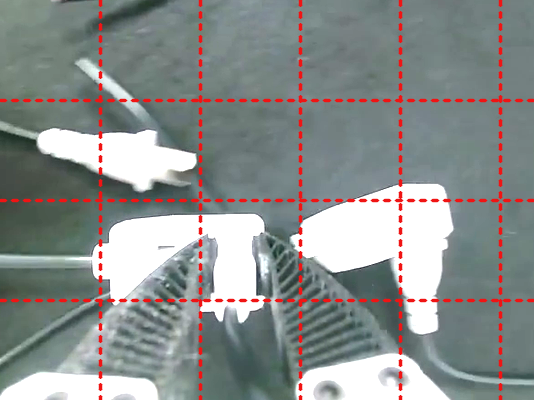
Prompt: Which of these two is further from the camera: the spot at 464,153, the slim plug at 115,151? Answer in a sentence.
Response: Of the pair the spot at 464,153 and the slim plug at 115,151, the one farther out is the spot at 464,153.

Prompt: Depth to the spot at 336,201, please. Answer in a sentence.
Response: The spot at 336,201 sits 181 mm from the camera.

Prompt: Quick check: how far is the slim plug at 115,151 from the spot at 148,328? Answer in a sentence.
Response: The segment joining the slim plug at 115,151 and the spot at 148,328 has a length of 78 mm.

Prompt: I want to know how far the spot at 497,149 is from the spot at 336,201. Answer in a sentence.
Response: The segment joining the spot at 497,149 and the spot at 336,201 has a length of 83 mm.

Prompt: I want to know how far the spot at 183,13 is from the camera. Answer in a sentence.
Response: Seen from the camera, the spot at 183,13 lies at a depth of 166 mm.

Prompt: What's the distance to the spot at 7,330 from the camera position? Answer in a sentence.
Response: Relative to the camera, the spot at 7,330 sits at a depth of 156 mm.

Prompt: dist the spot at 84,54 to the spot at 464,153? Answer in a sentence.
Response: The 3D distance between the spot at 84,54 and the spot at 464,153 comes to 169 mm.

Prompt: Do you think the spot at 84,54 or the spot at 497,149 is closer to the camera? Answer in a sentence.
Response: Of the spot at 84,54 and the spot at 497,149, the lower depth value goes to the spot at 84,54.

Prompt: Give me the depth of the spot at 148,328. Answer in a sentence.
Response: From where the picture was taken, the spot at 148,328 is about 90 mm away.

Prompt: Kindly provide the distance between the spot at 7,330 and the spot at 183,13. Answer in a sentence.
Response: A string stretched from the spot at 7,330 to the spot at 183,13 would measure 139 mm.

